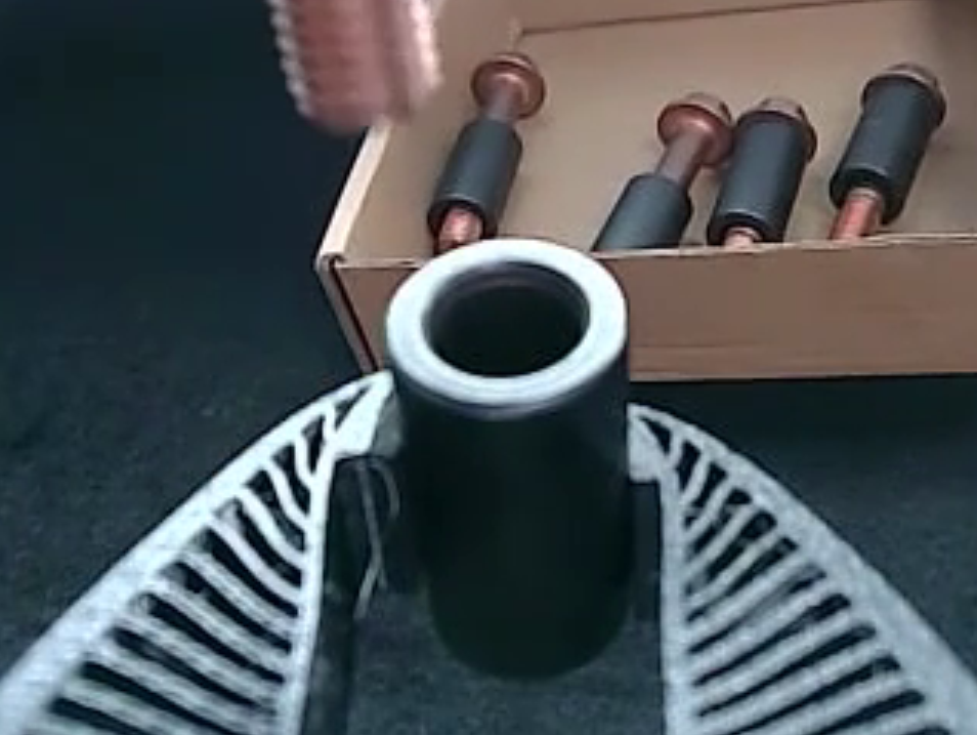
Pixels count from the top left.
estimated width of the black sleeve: 2.0 cm.
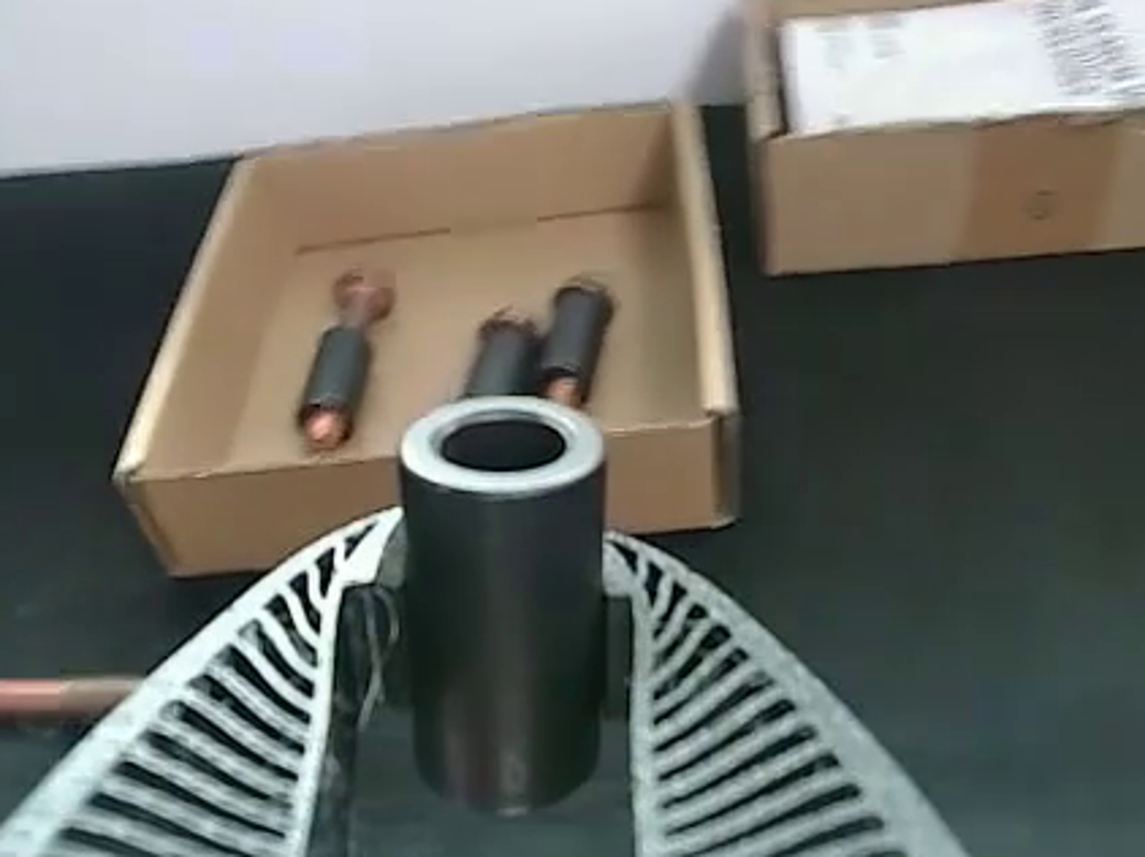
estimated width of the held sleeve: 1.9 cm.
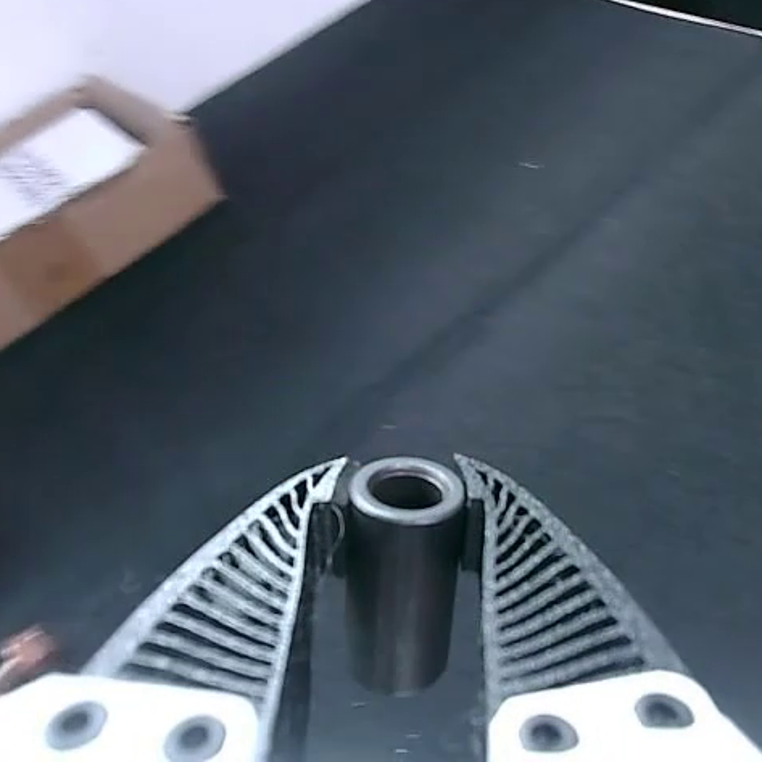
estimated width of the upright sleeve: 2.0 cm.
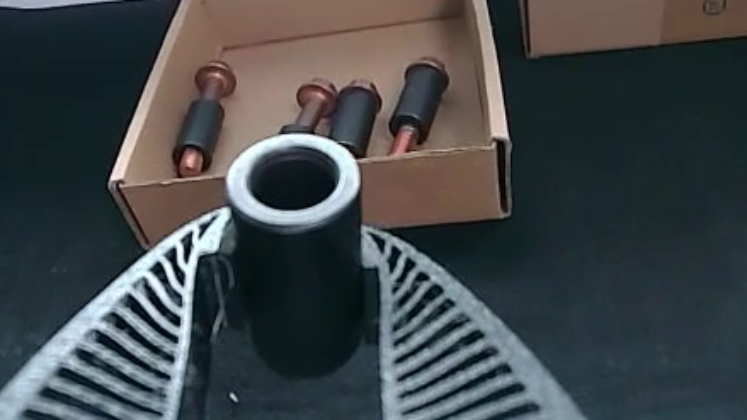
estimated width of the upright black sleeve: 2.0 cm.
